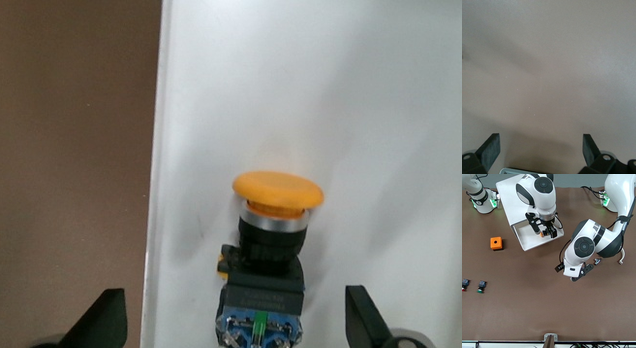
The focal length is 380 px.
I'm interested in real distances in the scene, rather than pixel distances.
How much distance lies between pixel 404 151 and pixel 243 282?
0.329ft

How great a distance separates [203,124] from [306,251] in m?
0.083

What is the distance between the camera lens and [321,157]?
183mm

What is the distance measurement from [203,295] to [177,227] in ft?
0.131

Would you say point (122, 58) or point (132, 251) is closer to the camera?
point (122, 58)

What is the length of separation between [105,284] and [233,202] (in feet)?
0.266

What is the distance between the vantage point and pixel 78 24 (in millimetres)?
178

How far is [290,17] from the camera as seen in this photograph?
0.170m

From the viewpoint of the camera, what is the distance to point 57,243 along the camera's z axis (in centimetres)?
20.2

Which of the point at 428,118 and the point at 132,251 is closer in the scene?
the point at 428,118

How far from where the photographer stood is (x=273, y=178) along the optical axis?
17.4 centimetres

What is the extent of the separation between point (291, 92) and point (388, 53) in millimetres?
49

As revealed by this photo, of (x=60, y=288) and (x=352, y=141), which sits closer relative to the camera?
(x=352, y=141)

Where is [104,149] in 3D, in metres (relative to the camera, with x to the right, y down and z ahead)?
(-0.062, -0.012, 0.190)

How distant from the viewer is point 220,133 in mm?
183

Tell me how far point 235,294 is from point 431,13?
15.8 cm

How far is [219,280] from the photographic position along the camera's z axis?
0.199 meters

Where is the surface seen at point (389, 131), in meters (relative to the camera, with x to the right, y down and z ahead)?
(0.078, -0.021, 0.178)

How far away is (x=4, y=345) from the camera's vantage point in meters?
0.217

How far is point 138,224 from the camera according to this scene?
19.7cm

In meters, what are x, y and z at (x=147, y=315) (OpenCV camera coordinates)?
(-0.044, 0.075, 0.207)
